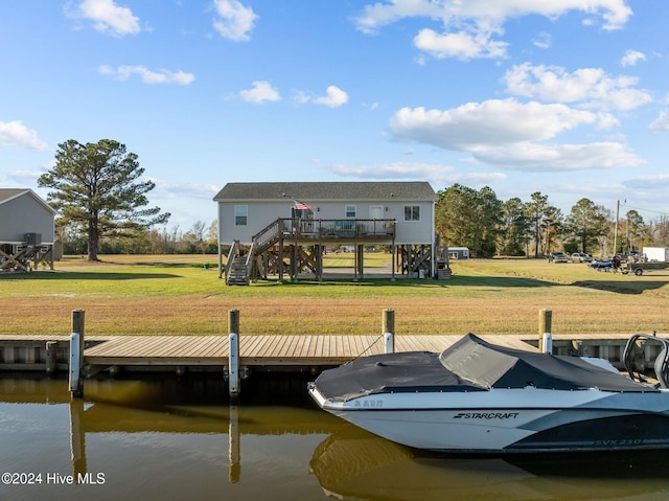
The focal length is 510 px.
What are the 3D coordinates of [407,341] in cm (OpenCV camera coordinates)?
(160, 201, 1116)

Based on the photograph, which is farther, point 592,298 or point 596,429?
point 592,298

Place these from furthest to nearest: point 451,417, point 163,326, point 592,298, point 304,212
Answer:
point 304,212 → point 592,298 → point 163,326 → point 451,417

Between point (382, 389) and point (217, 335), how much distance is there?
6277 millimetres

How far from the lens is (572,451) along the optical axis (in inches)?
294

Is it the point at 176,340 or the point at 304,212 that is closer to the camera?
the point at 176,340

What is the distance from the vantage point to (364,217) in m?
33.1

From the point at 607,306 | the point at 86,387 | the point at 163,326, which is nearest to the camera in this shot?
the point at 86,387

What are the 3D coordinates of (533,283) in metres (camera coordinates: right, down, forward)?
(11.73, 1.97, 29.78)

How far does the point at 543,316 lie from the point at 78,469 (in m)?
8.53

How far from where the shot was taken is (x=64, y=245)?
7206 cm

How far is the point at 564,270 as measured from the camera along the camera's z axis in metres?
44.8

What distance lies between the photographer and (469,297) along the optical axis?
21641 mm

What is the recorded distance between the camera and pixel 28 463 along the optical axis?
712 centimetres

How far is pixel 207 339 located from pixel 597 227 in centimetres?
7991

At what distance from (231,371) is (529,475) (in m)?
5.32

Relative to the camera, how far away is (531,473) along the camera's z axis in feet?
23.6

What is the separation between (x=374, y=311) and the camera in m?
16.8

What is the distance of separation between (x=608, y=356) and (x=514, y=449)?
15.5ft

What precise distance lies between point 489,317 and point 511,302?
4742 mm

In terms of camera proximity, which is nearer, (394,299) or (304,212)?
(394,299)

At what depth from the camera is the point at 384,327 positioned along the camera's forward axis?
33.2 feet

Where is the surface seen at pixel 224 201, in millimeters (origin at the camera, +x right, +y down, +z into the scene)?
(-7184, -3200, 32938)
